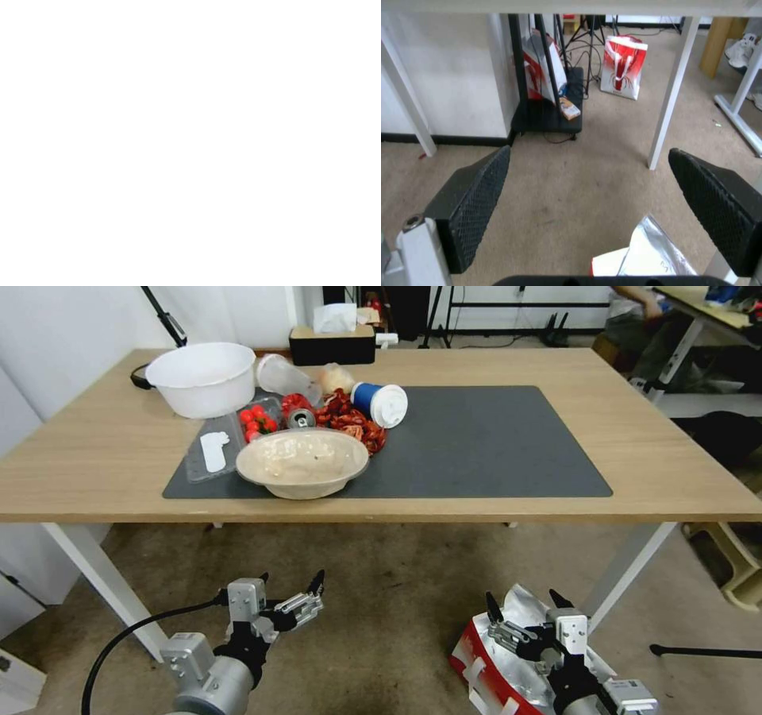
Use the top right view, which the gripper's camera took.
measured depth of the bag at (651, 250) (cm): 49.2
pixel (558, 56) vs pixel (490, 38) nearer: pixel (490, 38)
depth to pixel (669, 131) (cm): 121.4
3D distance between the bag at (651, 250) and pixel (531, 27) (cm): 115.6
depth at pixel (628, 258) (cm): 45.6
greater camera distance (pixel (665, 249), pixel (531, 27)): pixel (531, 27)
